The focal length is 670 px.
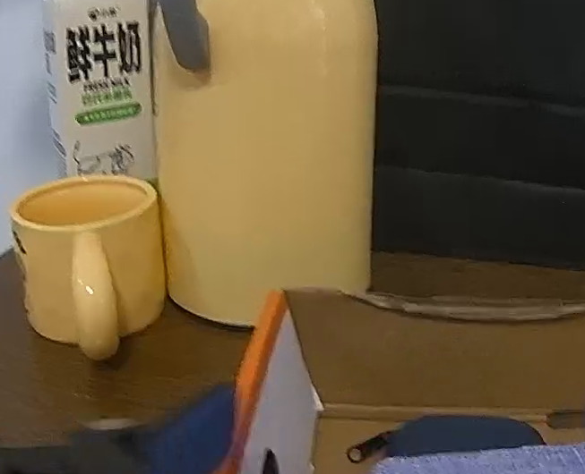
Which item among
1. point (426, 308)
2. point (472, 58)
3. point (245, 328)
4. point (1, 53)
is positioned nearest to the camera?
point (426, 308)

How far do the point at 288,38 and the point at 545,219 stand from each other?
24.5 centimetres

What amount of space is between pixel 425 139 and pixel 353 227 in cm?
11.1

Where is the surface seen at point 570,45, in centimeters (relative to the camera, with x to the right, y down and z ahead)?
(19.1, -13.6, 42.6)

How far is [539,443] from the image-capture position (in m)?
0.257

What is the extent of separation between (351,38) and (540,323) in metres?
0.191

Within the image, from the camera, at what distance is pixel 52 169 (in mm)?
722

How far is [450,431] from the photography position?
0.267m

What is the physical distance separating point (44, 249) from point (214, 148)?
0.114 metres

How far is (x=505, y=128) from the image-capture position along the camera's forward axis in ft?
1.515

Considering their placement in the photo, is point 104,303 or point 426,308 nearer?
point 426,308

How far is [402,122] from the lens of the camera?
48.5 centimetres

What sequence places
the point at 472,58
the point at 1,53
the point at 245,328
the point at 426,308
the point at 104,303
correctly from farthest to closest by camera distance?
the point at 1,53
the point at 472,58
the point at 245,328
the point at 104,303
the point at 426,308

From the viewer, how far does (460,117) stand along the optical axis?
0.471 metres

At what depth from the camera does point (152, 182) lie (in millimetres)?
518

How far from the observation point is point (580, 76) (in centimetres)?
43.1

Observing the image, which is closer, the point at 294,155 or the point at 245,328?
the point at 294,155

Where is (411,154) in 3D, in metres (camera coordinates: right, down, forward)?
(0.088, -0.062, 0.491)

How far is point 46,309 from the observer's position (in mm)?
385

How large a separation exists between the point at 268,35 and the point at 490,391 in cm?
21.6

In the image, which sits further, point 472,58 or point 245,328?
point 472,58

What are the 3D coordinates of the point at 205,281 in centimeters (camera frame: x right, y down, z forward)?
(-5.3, 2.7, 40.4)
